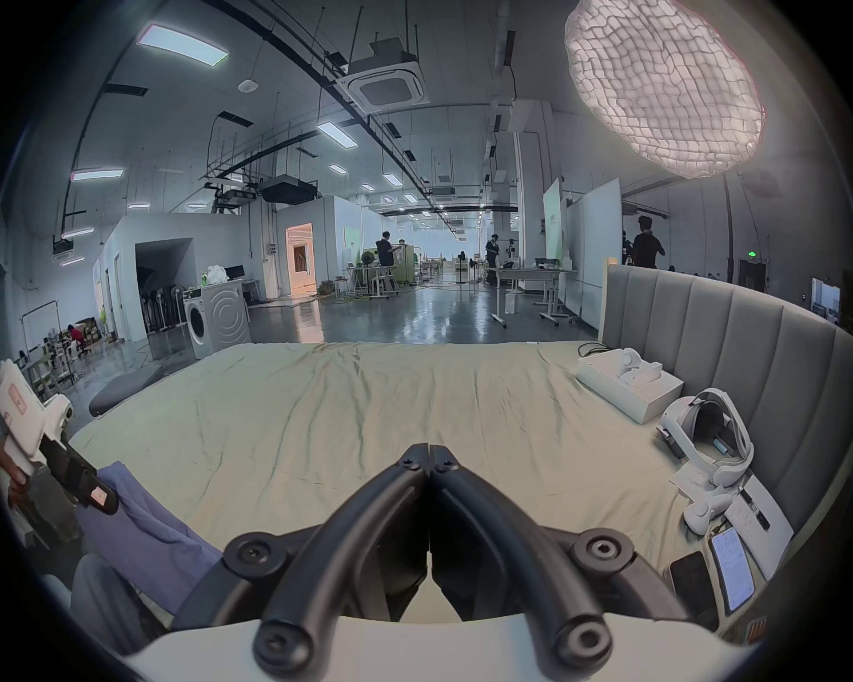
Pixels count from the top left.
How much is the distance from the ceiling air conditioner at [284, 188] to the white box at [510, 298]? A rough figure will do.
Roughly 6350 mm in a straight line.
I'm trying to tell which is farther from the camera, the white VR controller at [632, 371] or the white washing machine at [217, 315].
Looks like the white washing machine.
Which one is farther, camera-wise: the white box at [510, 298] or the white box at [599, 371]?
Farther: the white box at [510, 298]
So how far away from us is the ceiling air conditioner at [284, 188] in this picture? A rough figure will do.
Approximately 5301 mm.
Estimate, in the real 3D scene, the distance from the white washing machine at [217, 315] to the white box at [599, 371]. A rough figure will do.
They're about 3075 mm apart.
